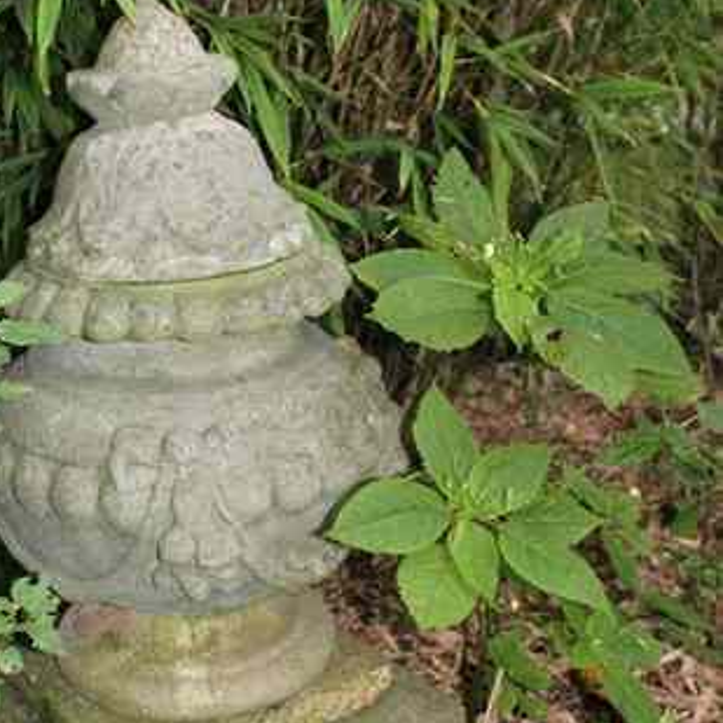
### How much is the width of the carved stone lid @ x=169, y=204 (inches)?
12.0

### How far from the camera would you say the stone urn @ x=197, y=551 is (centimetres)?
167.9

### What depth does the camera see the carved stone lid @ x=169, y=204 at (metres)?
1.665

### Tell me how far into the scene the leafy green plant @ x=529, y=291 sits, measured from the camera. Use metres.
1.690

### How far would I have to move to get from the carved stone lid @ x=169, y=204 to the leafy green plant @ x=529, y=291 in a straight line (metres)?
0.349

